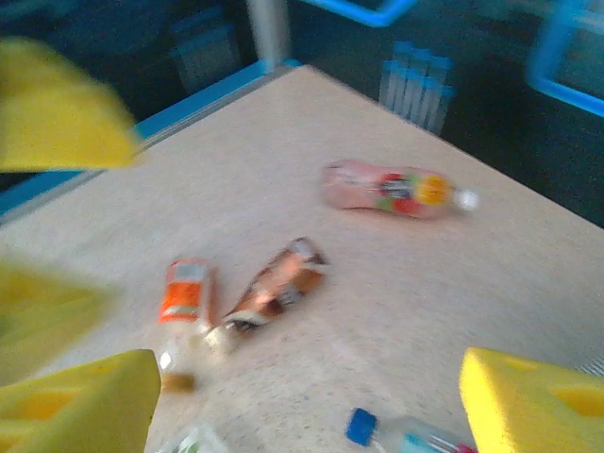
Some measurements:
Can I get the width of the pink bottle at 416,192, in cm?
~6.3 cm.
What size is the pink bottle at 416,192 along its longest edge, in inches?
~8.4 in.
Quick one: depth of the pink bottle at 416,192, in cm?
~49.4 cm.
